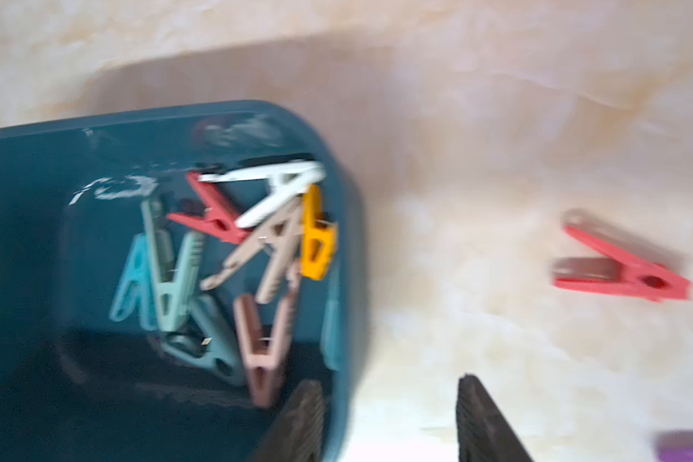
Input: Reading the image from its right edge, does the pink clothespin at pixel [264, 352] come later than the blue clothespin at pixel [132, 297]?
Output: No
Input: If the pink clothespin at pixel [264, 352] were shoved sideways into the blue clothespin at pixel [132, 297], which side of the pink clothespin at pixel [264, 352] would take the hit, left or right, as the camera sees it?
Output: Left
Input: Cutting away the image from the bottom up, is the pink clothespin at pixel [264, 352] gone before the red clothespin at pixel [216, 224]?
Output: Yes
